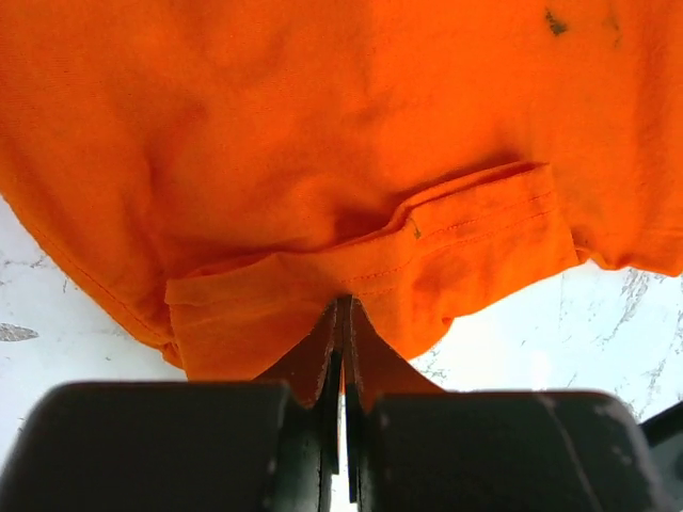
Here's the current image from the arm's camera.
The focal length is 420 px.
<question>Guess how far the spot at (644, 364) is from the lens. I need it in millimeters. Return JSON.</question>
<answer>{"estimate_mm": 289}</answer>
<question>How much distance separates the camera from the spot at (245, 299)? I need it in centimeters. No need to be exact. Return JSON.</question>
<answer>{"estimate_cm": 14}</answer>
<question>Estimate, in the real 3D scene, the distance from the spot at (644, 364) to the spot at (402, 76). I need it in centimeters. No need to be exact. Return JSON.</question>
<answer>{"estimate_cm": 27}</answer>
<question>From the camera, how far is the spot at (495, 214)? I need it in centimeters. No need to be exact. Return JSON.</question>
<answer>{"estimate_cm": 17}</answer>
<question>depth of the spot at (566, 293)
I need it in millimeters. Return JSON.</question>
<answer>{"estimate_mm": 232}</answer>
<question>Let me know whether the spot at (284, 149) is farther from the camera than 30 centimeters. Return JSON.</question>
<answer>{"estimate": false}</answer>
